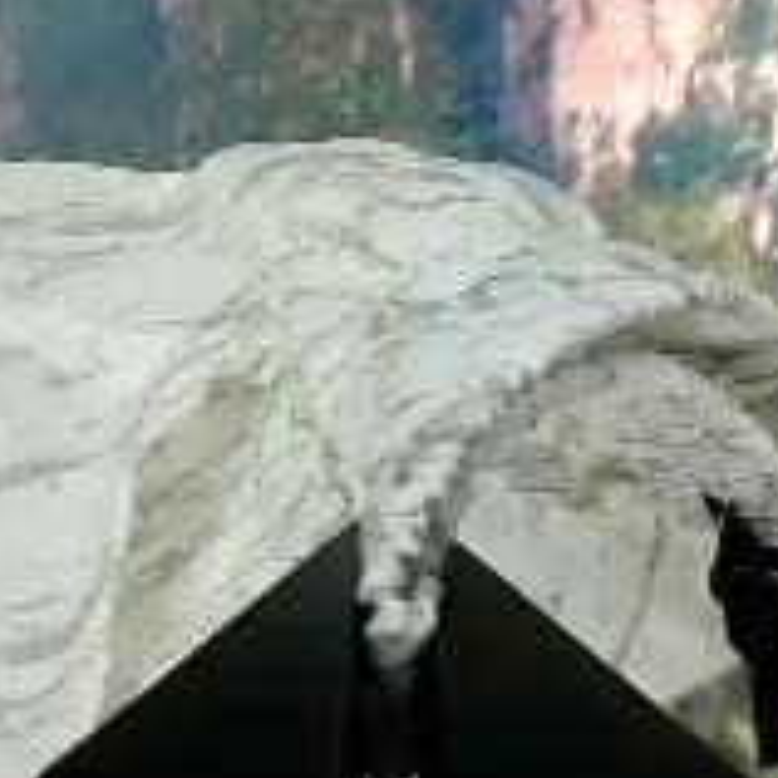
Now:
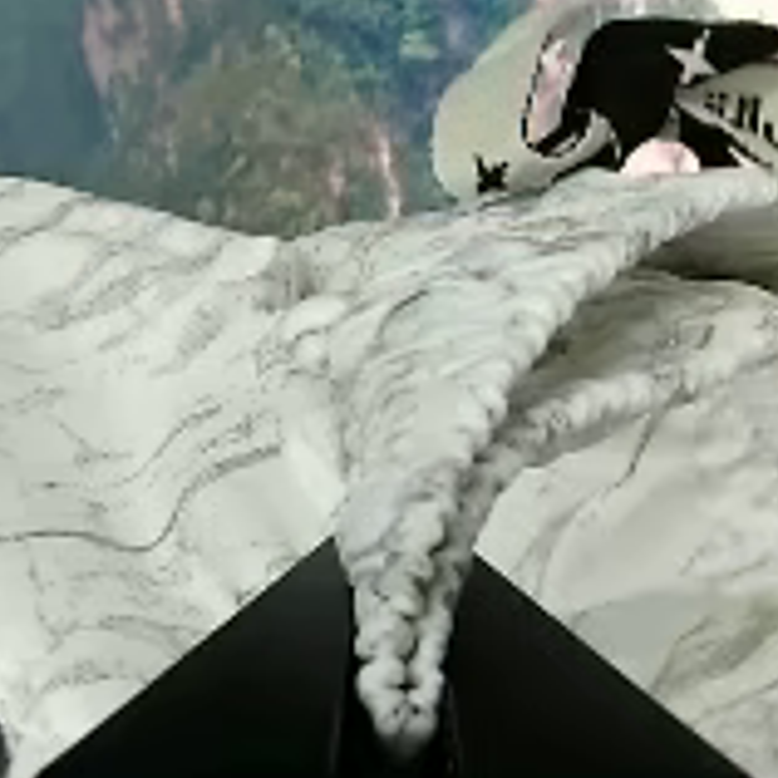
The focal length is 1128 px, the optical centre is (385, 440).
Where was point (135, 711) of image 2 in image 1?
on the gripper
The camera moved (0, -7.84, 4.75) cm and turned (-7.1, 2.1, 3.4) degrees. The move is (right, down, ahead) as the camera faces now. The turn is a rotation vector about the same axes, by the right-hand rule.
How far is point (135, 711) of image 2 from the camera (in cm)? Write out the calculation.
Same point in image 1: it moves with the camera, so can't triangulate
Depth by eye ≈ 14.8 cm
